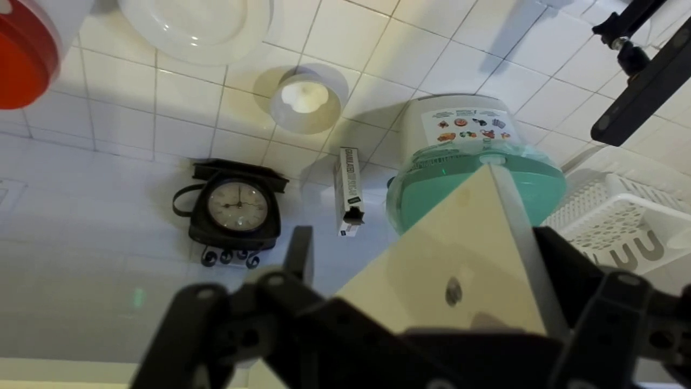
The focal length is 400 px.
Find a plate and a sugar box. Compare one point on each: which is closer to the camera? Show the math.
Plate: at (227, 51), depth ≈ 63.2 cm
Sugar box: at (348, 189), depth ≈ 79.5 cm
Compare the depths: 63.2 < 79.5
Closer: plate
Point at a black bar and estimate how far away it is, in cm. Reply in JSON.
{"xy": [642, 81], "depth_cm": 43.6}
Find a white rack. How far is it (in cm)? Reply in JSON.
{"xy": [631, 227], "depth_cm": 106.0}
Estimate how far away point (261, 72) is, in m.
0.69
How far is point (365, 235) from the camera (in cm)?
97.7
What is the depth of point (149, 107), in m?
0.75
